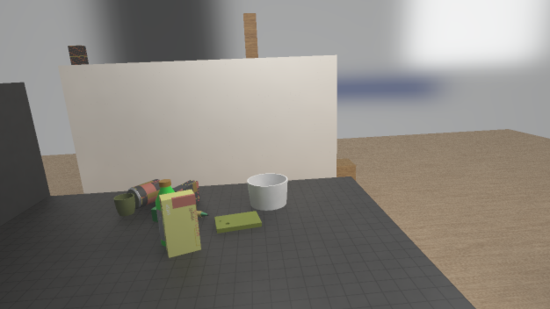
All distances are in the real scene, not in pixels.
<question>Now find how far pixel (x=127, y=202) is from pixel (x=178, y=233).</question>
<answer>34.4 cm.</answer>
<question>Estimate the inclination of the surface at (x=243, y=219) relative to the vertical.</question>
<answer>90 degrees.</answer>
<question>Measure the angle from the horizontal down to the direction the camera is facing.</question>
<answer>14 degrees.</answer>
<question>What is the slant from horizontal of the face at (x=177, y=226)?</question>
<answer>90 degrees.</answer>
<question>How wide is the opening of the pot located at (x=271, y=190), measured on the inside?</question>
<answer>12.7 cm.</answer>
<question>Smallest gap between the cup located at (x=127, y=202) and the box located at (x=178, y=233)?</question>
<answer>29.4 cm.</answer>
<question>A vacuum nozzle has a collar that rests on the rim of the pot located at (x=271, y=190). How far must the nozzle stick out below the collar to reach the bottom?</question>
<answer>8.1 cm.</answer>
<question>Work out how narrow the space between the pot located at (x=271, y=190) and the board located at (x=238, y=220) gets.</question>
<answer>3.5 cm.</answer>
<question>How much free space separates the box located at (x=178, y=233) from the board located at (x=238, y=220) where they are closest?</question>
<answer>6.4 cm.</answer>
